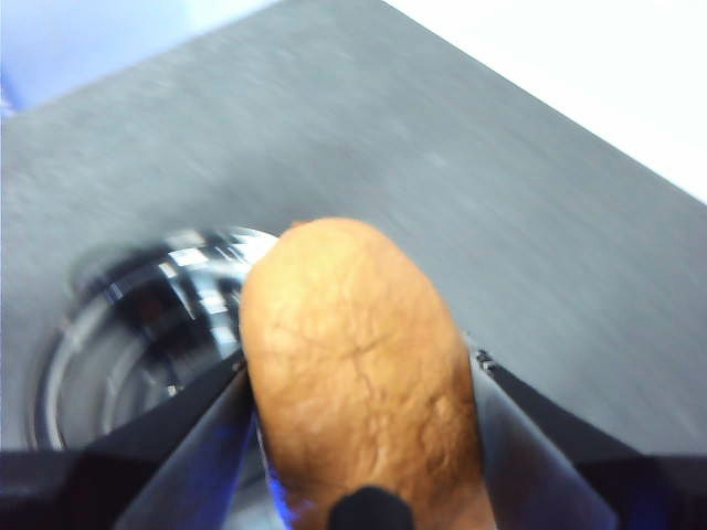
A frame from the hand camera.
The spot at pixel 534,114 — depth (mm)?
That's 698 millimetres.

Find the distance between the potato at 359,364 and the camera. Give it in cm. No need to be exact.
It's 10 centimetres away.

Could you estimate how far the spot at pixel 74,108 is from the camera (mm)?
Depth: 674 millimetres.

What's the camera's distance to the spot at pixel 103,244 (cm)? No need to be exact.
Approximately 56 centimetres.

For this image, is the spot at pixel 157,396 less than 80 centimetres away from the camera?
yep

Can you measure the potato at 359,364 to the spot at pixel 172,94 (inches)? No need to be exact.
Roughly 28 inches.

